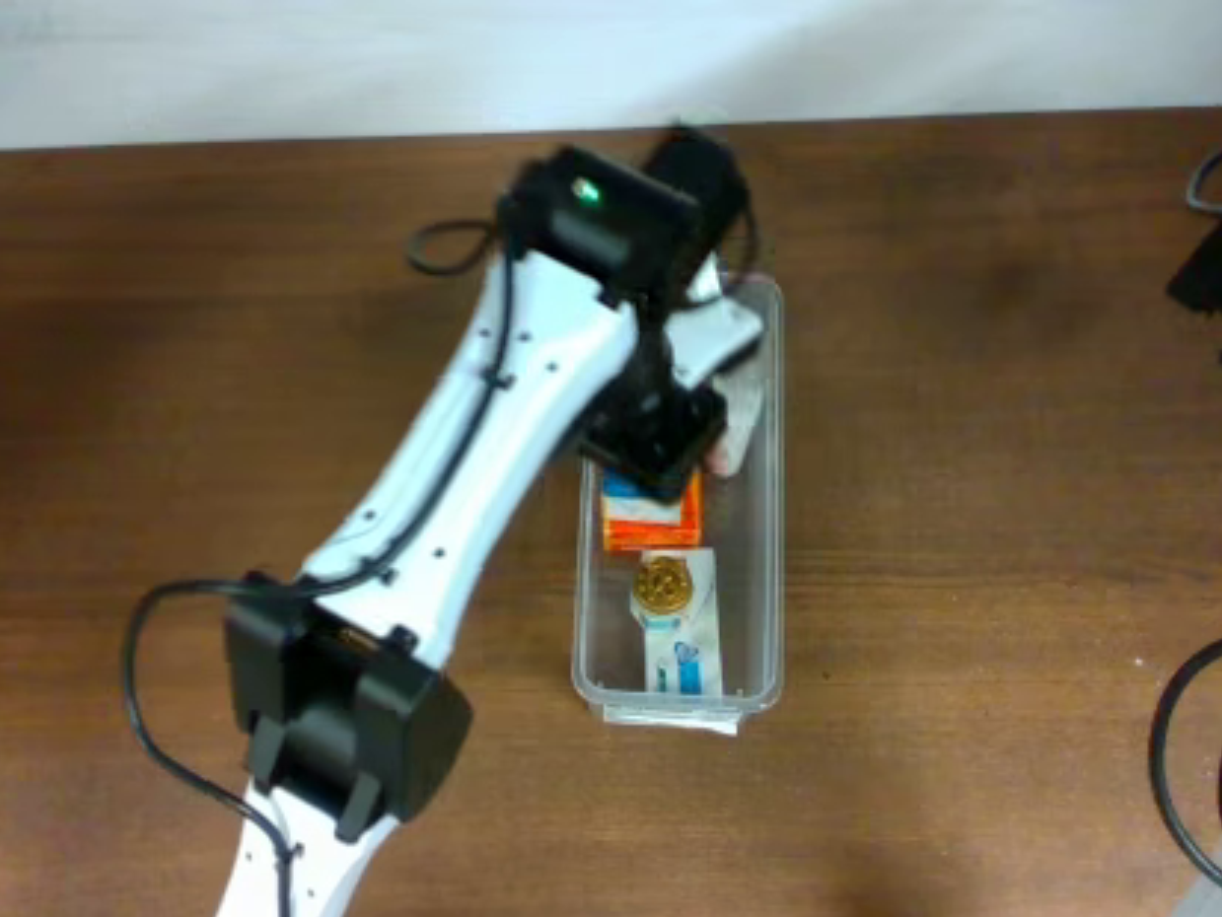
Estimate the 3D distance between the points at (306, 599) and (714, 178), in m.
0.30
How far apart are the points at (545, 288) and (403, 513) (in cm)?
11.6
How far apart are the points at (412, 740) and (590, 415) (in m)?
0.25
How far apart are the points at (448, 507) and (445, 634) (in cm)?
5.2
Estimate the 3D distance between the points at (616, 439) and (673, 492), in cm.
4.5
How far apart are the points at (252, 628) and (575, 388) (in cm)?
16.9
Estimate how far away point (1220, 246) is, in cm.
76.3
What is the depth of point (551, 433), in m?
0.59
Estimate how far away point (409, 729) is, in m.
0.54
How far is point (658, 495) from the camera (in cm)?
75.4
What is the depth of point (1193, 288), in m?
0.77
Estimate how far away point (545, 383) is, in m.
0.57
